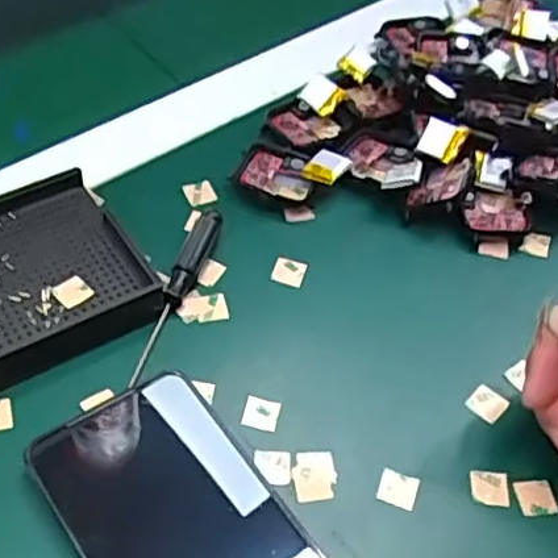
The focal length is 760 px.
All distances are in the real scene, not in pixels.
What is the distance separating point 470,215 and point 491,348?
80 mm

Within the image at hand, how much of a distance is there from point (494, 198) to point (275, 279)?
130 millimetres

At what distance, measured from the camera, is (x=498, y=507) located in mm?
322

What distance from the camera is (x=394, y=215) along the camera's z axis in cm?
41.9

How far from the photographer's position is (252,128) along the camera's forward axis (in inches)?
17.69

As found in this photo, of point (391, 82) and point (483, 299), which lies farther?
point (391, 82)

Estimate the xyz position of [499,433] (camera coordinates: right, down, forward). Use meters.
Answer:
(0.098, 0.070, 0.347)

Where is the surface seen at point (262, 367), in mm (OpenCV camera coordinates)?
(-8, 41, 352)

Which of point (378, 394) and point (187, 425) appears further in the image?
point (378, 394)

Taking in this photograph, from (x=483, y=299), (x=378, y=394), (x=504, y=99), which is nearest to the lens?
(x=378, y=394)

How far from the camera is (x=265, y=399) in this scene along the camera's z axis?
1.119 feet

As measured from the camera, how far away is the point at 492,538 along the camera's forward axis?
0.31 m

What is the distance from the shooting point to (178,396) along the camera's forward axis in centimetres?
32.5

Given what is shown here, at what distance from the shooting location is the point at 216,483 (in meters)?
0.30

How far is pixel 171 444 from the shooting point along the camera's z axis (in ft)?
1.02

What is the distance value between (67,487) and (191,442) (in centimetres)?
5.5

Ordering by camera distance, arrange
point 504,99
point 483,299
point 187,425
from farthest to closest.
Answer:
point 504,99 > point 483,299 > point 187,425

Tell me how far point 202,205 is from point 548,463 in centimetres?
21.3

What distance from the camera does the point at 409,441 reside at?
0.34 metres

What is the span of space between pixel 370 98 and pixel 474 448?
0.749 ft

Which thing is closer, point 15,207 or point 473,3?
point 15,207

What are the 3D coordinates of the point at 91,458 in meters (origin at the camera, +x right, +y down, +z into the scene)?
(-0.076, 0.072, 0.297)

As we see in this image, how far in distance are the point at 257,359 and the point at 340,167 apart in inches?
4.84
